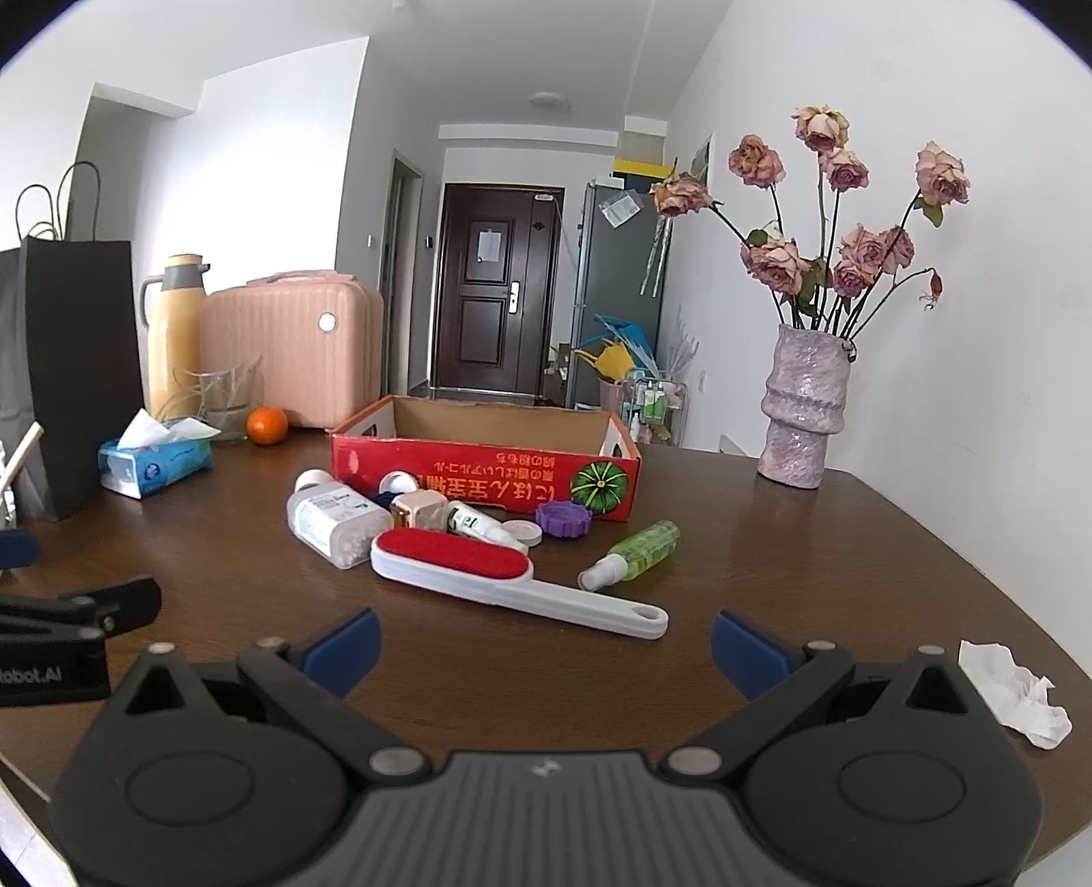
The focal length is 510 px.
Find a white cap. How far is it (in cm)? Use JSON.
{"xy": [612, 568], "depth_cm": 40.4}
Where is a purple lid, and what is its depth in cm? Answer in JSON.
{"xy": [559, 518], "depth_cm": 49.2}
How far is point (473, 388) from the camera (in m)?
5.149
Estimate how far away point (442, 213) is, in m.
4.502
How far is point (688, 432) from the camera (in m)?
2.240
